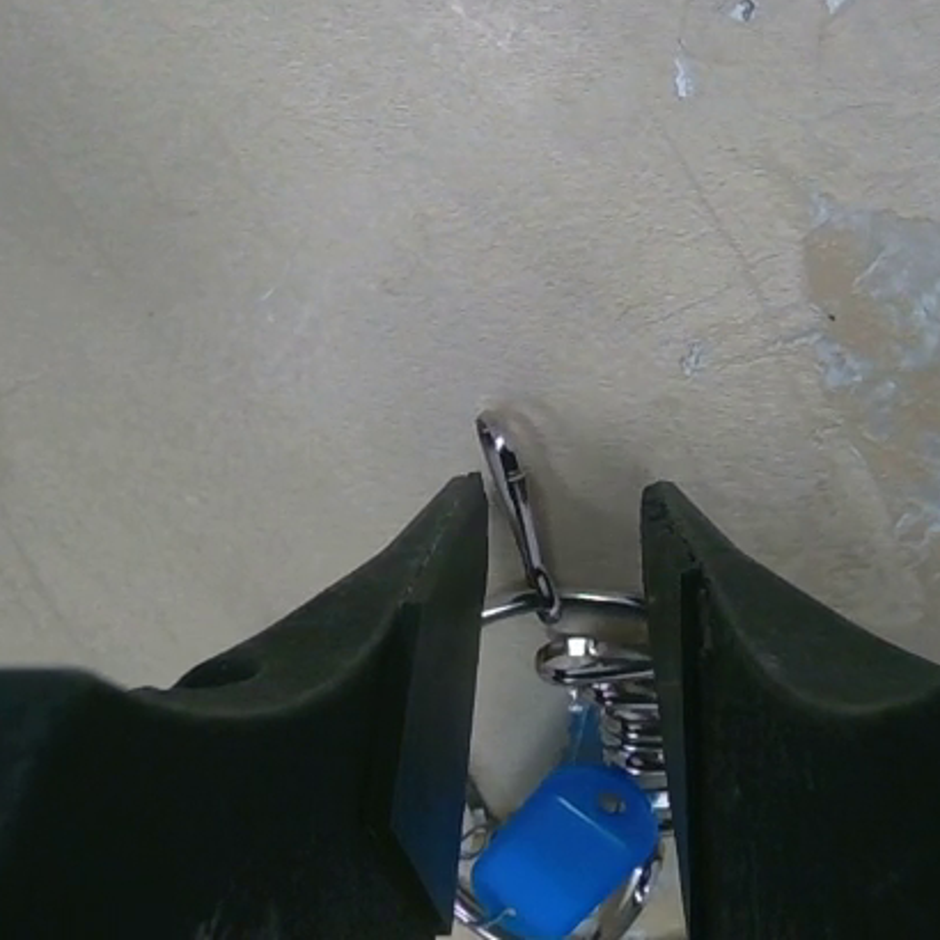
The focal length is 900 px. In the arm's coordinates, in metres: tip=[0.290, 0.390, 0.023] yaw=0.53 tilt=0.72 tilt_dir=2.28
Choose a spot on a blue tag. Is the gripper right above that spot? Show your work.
Blue tag: pixel (581, 831)
Going straight down, the gripper lands at: (559, 484)
Offset right in the picture ≈ 0.005 m
Offset up in the picture ≈ -0.059 m
Picture right, in the arm's axes = (cos(yaw), sin(yaw)) = (cos(0.53), sin(0.53)) = (0.863, 0.506)
Picture up, in the arm's axes = (-sin(yaw), cos(yaw)) = (-0.506, 0.863)
Move = offset right × picture right + offset up × picture up = 0.005 × (0.863, 0.506) + (-0.059) × (-0.506, 0.863) = (0.034, -0.048) m
New position = tip + move = (0.290, 0.390) + (0.034, -0.048) = (0.324, 0.342) m
Length of the move = √(0.034² + (-0.048)²) = 0.059 m
Lined up (within 0.02 m)? 0.059 ≥ 0.02, so no
